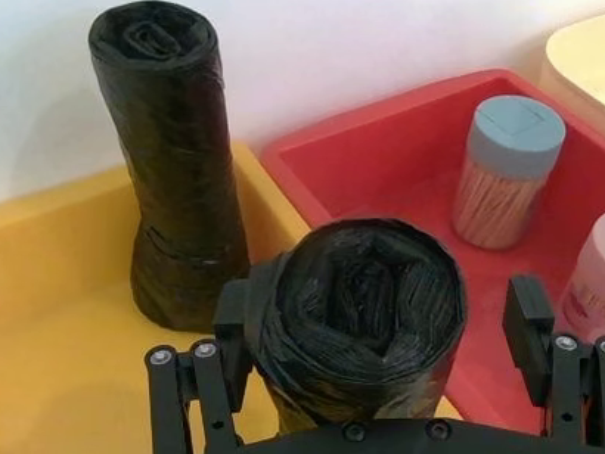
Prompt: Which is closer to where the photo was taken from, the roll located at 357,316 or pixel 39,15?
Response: roll located at 357,316

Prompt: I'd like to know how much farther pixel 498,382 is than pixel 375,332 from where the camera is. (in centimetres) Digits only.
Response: 17.2

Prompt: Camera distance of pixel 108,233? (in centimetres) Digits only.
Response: 30.4

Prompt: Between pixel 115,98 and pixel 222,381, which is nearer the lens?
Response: pixel 222,381

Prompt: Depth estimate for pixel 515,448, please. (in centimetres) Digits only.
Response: 11.5

